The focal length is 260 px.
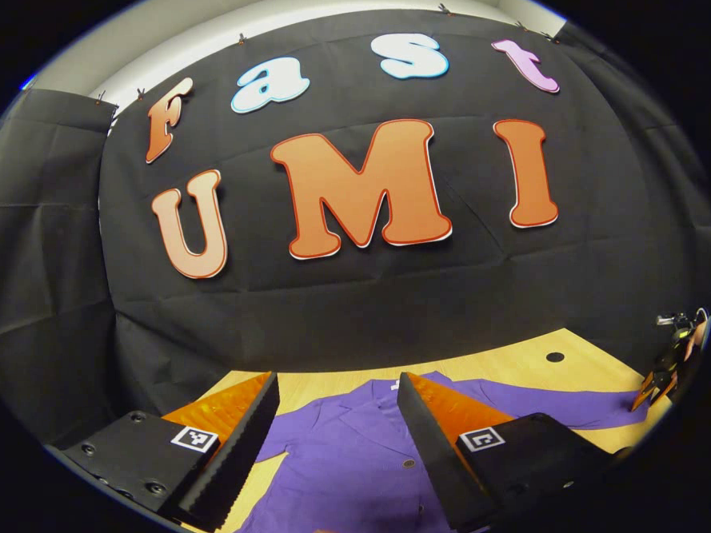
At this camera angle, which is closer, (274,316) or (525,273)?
(525,273)

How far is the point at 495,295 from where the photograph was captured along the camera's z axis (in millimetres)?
587

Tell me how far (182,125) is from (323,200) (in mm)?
575

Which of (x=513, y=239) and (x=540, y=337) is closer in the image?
(x=513, y=239)

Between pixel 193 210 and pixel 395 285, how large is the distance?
601 millimetres

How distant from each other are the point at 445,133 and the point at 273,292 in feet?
2.027

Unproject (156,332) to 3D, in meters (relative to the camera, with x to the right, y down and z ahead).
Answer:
(-0.746, 0.284, 0.720)

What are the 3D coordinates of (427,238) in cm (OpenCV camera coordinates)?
(16.1, -7.0, 55.0)

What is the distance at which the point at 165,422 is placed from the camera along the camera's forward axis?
59mm

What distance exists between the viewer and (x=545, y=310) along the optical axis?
57.3 cm

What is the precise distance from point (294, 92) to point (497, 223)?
62.4 centimetres

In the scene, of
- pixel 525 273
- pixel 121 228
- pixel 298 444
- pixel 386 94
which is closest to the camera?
pixel 298 444

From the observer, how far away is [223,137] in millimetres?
546

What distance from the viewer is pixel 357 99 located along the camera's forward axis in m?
0.490

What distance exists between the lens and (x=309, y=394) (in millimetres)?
604

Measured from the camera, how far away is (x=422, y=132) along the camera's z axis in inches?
18.98

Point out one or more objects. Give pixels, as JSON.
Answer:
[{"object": "purple garment", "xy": [345, 467]}]

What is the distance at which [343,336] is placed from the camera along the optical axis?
2.218ft
